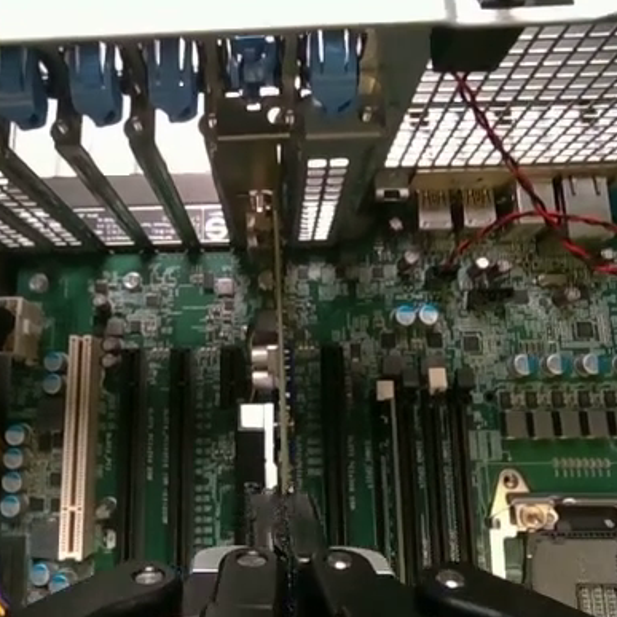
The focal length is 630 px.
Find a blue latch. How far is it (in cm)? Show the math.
Position in the image: (96, 80)
Edge pixels: (71, 88), (118, 81)
Size in the image = sqrt((118 - 71)**2 + (88 - 81)**2) = 48 px
Physical size ~ 1.2 cm
Distance = focal length * physical size / size in the image = 630 * 1.2 / 48 = 15.8 cm
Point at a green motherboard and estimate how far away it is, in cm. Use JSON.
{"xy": [520, 346], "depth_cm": 25.5}
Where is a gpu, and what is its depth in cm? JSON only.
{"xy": [276, 346], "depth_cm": 19.6}
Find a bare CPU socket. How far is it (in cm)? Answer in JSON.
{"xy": [592, 560], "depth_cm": 23.3}
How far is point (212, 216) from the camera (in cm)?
23.3
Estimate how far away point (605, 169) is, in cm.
23.7
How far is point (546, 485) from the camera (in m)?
0.242
